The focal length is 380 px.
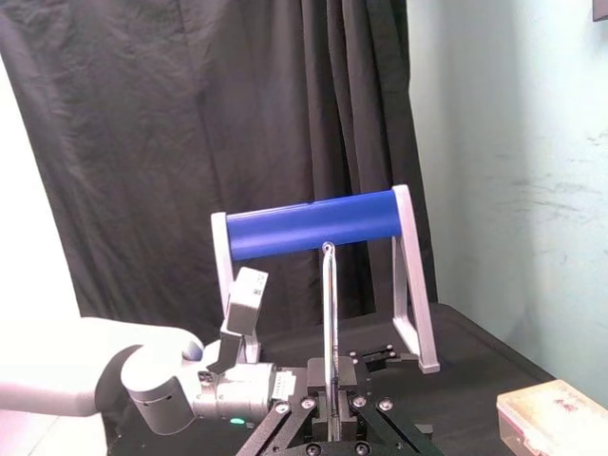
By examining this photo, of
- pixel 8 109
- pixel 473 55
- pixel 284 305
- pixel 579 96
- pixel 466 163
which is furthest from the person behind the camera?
pixel 8 109

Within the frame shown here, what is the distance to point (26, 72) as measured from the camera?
4.345ft

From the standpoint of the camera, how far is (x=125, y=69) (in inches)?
49.16

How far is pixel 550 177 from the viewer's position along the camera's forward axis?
78.8cm

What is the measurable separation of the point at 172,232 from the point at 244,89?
55.5cm

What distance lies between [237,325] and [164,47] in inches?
47.48

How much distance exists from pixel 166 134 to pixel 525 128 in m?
1.064

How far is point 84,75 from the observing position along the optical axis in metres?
1.285

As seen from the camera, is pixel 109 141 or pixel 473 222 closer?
pixel 473 222

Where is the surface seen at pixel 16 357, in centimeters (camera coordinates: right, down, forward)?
(-29.7, 12.6, 37.8)

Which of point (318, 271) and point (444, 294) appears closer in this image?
point (318, 271)

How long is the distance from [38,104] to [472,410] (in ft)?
5.336

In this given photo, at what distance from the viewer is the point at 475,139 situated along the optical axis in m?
1.017

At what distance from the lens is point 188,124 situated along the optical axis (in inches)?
48.93

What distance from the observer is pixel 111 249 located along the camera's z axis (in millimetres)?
1390

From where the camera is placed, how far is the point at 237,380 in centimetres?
36.5

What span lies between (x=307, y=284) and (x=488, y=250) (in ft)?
1.794

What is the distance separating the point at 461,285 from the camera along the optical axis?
1.260 meters

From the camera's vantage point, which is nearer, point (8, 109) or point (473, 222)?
point (473, 222)

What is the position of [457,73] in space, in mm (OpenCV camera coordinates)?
(418, -448, 1037)

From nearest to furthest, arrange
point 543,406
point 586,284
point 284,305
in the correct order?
point 543,406, point 586,284, point 284,305

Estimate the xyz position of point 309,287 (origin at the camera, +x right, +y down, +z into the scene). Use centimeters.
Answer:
(0.5, 17.0, 119.7)

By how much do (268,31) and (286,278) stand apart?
0.768m
